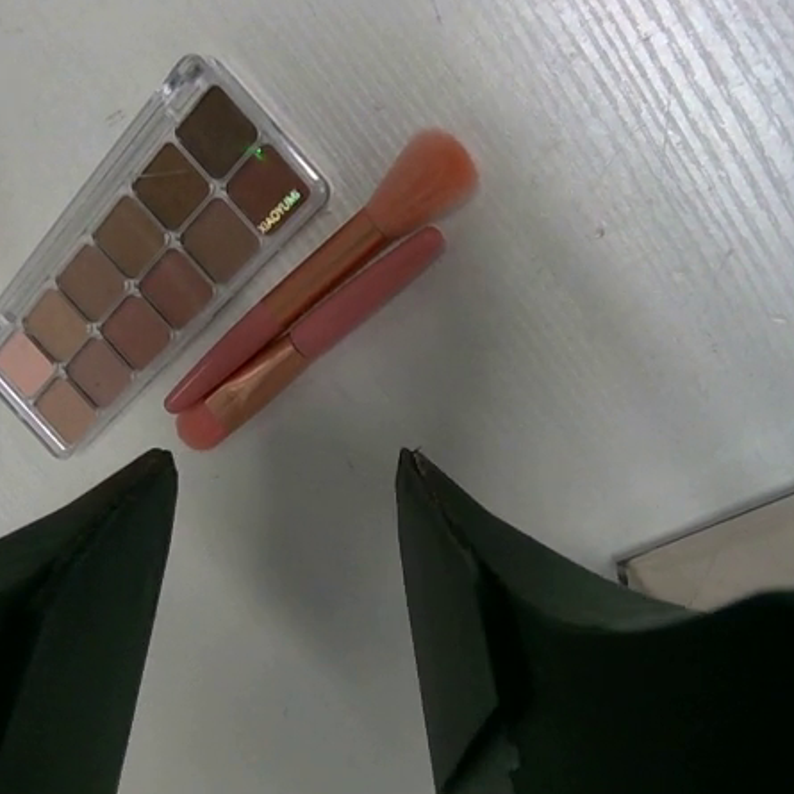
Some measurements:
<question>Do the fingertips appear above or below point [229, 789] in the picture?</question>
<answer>Above.</answer>
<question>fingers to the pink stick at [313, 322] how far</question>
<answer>~0.058 metres.</answer>
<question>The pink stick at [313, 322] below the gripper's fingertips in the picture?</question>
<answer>No.</answer>
